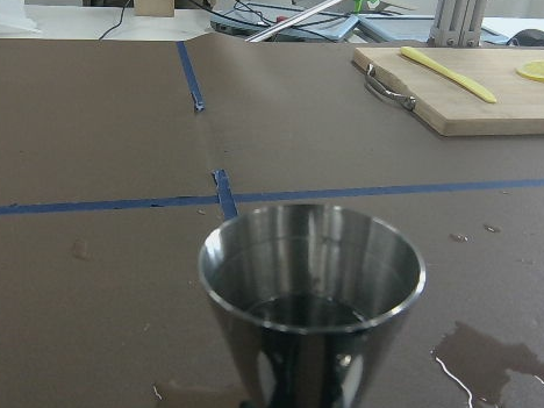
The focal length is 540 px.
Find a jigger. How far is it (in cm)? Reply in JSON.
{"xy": [312, 285], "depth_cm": 21.6}
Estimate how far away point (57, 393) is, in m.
0.224
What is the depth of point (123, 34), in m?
1.131
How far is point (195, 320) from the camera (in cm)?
26.7
